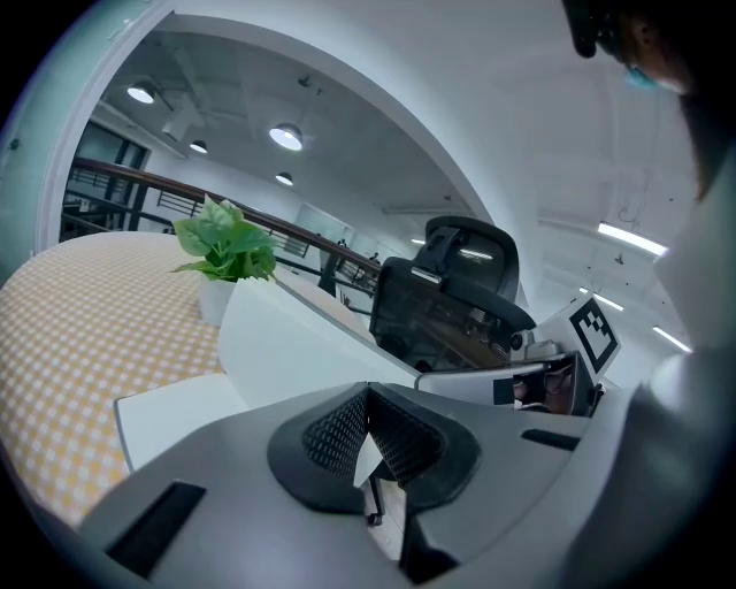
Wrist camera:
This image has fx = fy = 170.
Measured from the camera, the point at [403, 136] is 82in away.
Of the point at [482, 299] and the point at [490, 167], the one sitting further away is the point at [490, 167].
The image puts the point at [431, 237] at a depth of 15in.
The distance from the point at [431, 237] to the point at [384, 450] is 16in.
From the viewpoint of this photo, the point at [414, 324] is 19in away.
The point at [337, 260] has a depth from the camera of 46in.
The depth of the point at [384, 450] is 3in.
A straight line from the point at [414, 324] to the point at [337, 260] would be 33in long.
